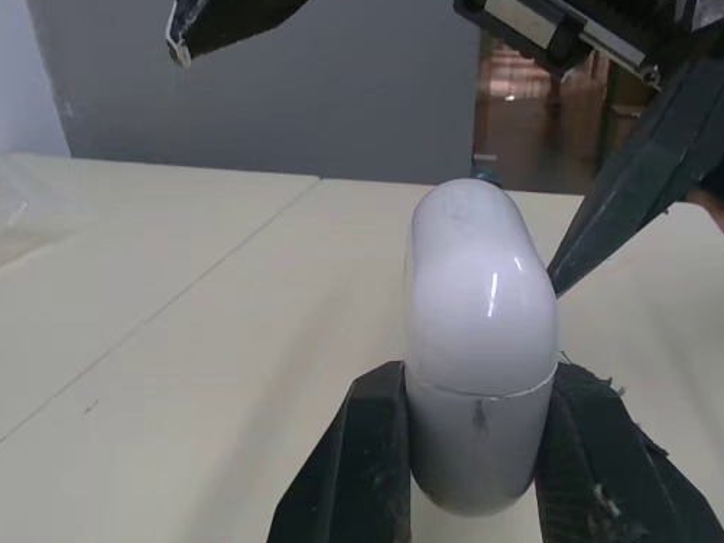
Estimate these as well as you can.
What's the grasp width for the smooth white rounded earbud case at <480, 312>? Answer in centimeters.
around 2.0 centimeters
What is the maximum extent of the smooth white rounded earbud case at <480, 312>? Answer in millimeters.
around 51 millimeters
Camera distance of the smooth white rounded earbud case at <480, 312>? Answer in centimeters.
around 7.0 centimeters
